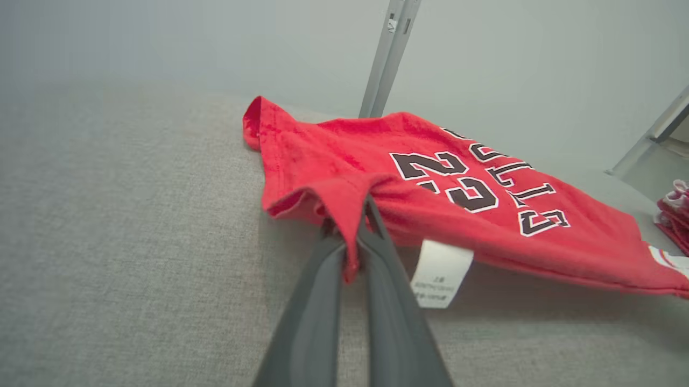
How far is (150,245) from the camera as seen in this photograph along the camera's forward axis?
0.166m

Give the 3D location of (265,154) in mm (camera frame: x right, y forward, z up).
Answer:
(-75, 251, 28)

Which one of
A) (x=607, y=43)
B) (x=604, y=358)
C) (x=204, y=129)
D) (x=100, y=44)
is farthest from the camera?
(x=607, y=43)

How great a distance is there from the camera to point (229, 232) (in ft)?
0.614

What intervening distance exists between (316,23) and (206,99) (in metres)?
0.377

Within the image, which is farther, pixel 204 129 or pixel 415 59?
pixel 415 59

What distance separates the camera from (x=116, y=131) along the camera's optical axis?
0.247 metres

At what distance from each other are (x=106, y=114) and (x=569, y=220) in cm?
48.9

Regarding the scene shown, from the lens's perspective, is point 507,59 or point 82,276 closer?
point 82,276

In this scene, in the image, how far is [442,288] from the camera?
120 mm

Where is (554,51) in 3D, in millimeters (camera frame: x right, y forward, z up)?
(567, 682, 359)

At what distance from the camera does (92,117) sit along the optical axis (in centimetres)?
25.7

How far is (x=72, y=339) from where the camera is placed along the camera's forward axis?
12.1 centimetres

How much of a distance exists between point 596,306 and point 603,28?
831 millimetres

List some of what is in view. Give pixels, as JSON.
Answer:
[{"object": "garment", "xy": [431, 183]}]

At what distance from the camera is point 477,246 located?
0.395ft

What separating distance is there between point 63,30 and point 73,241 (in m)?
0.700

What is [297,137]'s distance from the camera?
0.272 m
